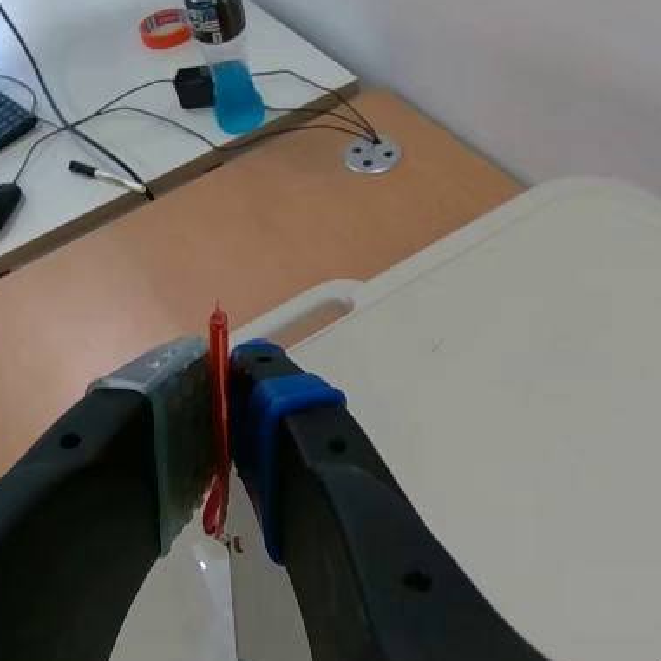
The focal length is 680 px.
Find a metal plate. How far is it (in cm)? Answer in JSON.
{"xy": [366, 157], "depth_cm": 88.8}
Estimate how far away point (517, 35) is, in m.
0.704
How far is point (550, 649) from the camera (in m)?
0.321
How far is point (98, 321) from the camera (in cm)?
79.3
